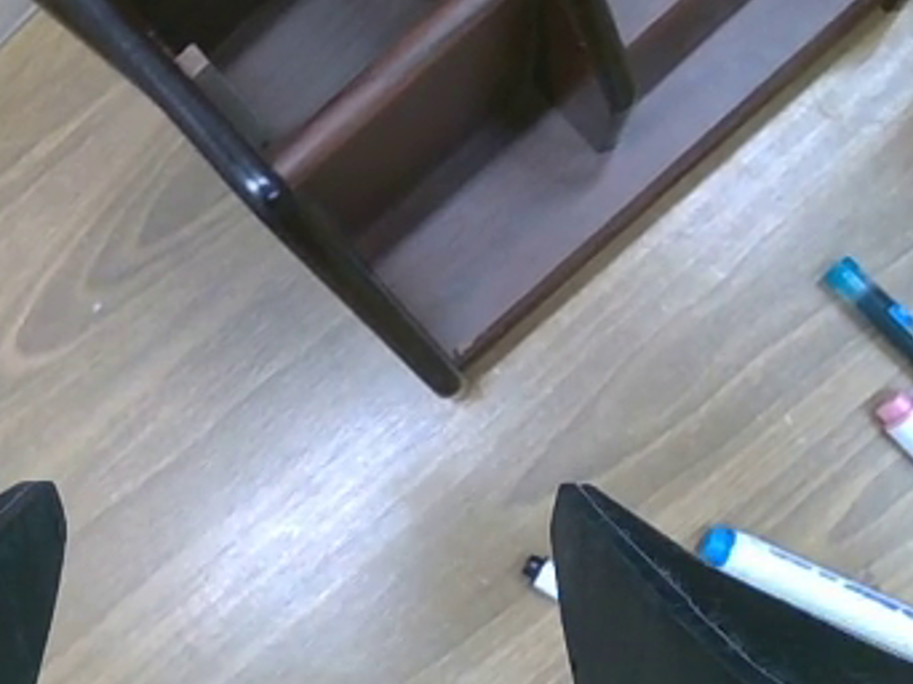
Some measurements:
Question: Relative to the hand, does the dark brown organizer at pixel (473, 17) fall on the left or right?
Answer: right

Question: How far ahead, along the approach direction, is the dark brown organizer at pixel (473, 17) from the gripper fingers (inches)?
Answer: 4.3 inches

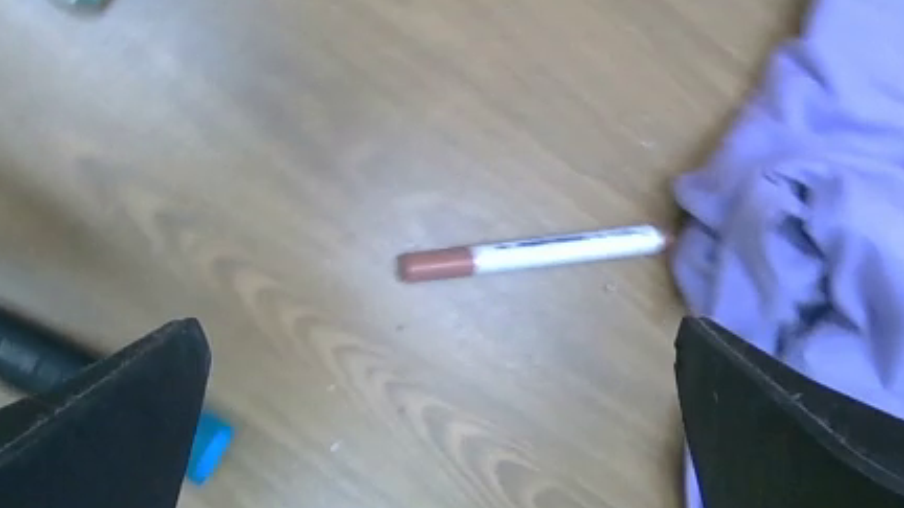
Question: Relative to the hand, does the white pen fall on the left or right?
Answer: right

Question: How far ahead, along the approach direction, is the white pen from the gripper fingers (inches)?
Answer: 5.6 inches

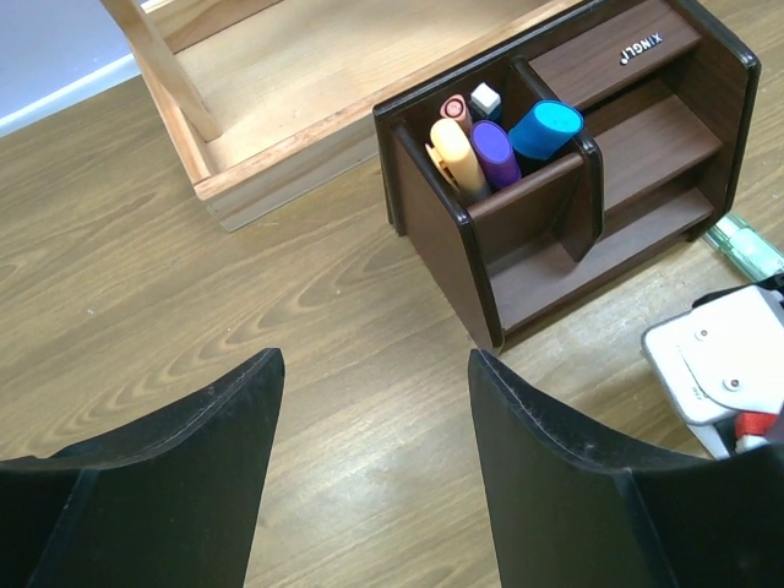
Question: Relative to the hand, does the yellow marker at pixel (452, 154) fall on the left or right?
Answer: right

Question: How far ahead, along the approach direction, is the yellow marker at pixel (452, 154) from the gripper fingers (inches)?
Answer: 4.3 inches

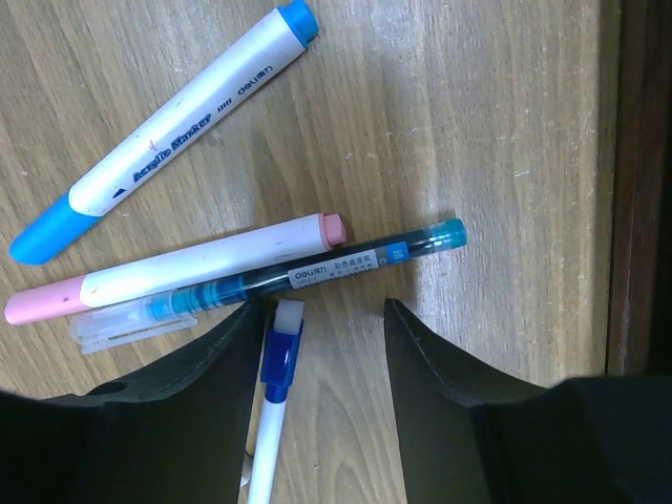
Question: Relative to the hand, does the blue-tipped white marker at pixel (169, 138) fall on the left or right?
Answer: left

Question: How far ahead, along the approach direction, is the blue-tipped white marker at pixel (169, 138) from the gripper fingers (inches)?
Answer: 0.9 inches

